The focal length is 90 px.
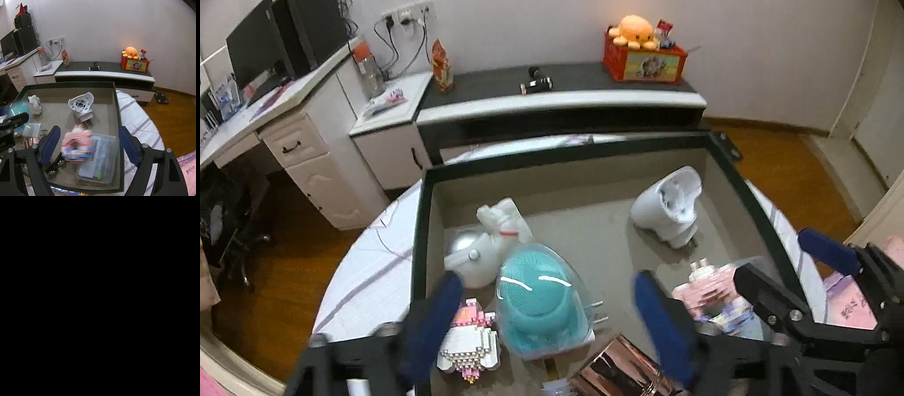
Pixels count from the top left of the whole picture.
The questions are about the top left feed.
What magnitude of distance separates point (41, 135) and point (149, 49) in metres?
1.414

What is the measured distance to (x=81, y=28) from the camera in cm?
89.6

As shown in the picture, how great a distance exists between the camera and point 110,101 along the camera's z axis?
253 millimetres

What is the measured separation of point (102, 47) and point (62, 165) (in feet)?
4.034

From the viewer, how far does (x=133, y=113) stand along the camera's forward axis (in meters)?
0.231

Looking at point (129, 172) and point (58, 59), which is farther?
point (58, 59)

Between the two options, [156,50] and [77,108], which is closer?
[77,108]

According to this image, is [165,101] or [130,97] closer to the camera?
[130,97]

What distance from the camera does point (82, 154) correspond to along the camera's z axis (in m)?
0.121

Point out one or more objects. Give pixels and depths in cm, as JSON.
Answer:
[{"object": "floss box", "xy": [98, 156], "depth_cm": 13.0}, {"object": "pink brick model", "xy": [77, 143], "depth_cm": 13.6}]

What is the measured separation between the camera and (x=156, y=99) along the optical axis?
1273 millimetres

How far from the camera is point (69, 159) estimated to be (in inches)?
4.68

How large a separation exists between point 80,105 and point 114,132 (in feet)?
0.306

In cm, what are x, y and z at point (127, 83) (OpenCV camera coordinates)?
(34.0, -16.8, 100.4)

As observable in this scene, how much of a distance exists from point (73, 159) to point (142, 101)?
1230mm

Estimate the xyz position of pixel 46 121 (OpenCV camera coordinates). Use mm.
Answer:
(-134, 60, 209)

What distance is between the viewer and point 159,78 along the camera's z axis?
4.256 feet

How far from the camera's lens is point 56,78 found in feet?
3.230
